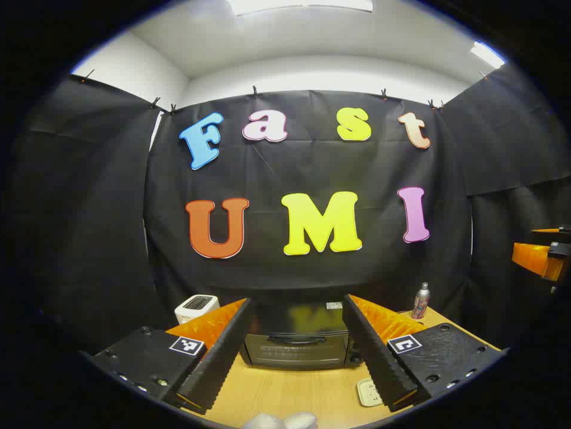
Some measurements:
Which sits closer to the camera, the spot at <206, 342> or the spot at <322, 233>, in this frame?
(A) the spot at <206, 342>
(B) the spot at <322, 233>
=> (A) the spot at <206, 342>
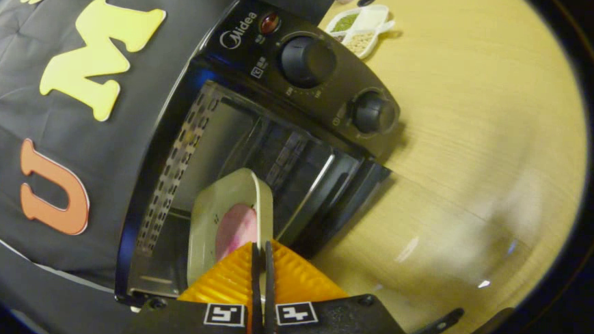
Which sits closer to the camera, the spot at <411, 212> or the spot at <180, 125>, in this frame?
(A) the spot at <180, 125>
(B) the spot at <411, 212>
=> (A) the spot at <180, 125>
